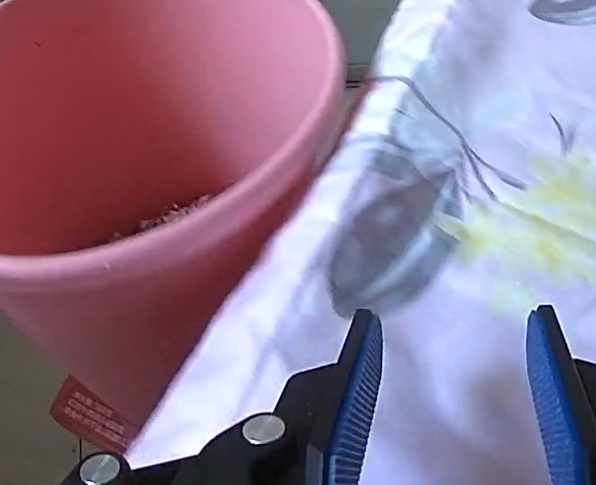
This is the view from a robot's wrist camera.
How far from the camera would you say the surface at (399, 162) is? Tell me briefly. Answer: Close to 20.1 centimeters.
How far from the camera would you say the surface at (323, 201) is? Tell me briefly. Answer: Close to 18.8 centimeters.
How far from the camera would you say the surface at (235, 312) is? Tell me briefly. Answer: Close to 16.9 centimeters.
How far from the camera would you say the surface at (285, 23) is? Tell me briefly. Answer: Close to 27.8 centimeters.
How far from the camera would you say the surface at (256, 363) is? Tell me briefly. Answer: Close to 15.2 centimeters.
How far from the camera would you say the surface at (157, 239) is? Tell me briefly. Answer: Close to 17.5 centimeters.
